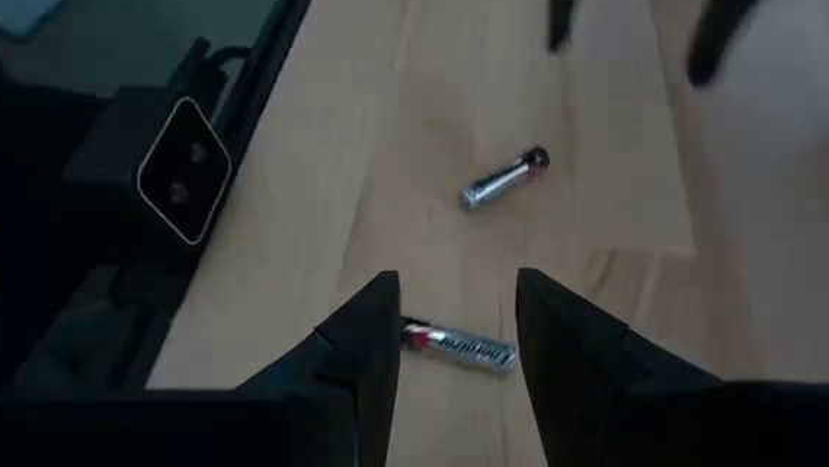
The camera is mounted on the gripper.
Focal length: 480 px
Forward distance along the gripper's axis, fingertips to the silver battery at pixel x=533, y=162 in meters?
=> Roughly 0.101 m.
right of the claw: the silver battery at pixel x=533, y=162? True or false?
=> True.
